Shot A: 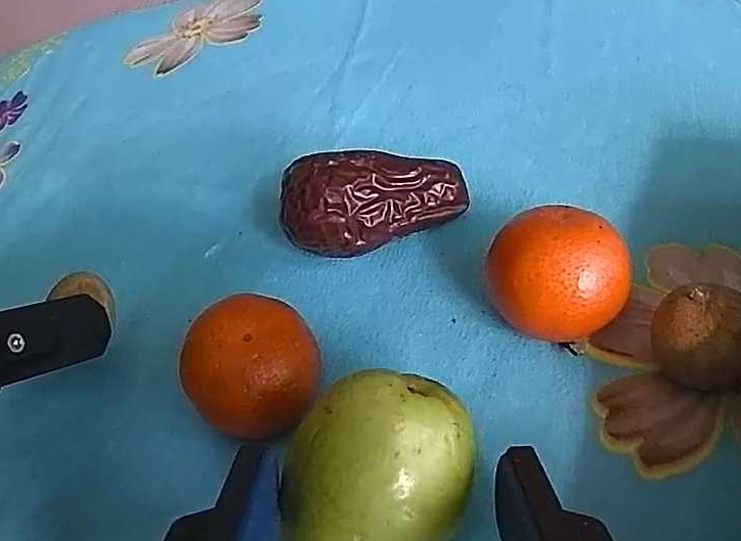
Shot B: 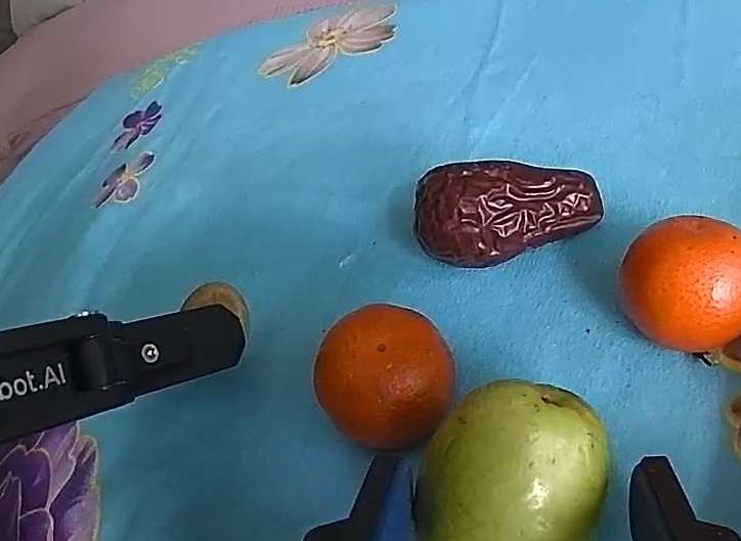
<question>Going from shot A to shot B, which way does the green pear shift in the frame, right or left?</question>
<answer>right</answer>
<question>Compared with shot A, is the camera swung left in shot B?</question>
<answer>yes</answer>
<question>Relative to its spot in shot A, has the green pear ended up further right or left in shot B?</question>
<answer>right</answer>
